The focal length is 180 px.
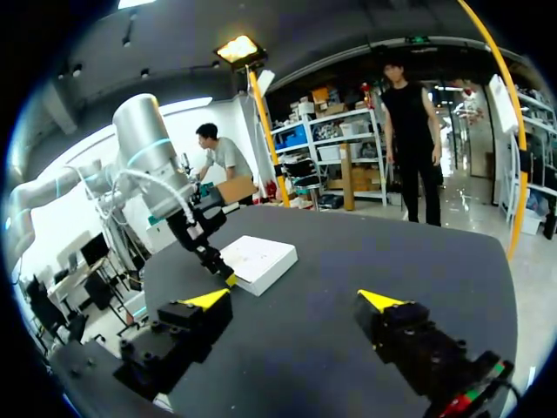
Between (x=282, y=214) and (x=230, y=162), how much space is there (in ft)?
4.396

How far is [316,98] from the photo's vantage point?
2.322 m

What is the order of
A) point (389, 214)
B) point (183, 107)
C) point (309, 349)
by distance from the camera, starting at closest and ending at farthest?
point (309, 349), point (389, 214), point (183, 107)

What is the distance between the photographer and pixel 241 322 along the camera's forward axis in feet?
0.964

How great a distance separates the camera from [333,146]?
249.4 centimetres

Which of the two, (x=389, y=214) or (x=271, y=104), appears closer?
(x=389, y=214)

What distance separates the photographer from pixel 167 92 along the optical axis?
208.9 centimetres

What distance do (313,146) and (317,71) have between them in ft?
6.135

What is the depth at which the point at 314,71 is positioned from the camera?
9.005 ft

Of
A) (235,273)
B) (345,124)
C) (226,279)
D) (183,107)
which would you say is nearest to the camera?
(226,279)

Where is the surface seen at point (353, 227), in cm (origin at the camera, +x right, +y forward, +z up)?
(19.0, 53.0, -1.3)

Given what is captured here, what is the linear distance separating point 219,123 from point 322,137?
2234 mm

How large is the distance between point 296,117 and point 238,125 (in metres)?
1.482

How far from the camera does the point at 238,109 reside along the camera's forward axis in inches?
130.61

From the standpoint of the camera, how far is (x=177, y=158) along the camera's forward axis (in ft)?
0.878

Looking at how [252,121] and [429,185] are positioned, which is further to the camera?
[252,121]

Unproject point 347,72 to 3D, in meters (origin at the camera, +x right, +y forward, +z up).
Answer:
(1.081, 2.464, 2.872)

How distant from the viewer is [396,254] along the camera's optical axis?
0.361 meters

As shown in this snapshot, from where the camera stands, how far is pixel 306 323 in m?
0.268

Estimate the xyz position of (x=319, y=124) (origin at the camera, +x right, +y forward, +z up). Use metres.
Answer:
(0.469, 2.627, 1.595)

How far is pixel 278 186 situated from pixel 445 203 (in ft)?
10.059

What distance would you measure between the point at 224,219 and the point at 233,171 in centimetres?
167.7

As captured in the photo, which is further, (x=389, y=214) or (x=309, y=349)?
(x=389, y=214)
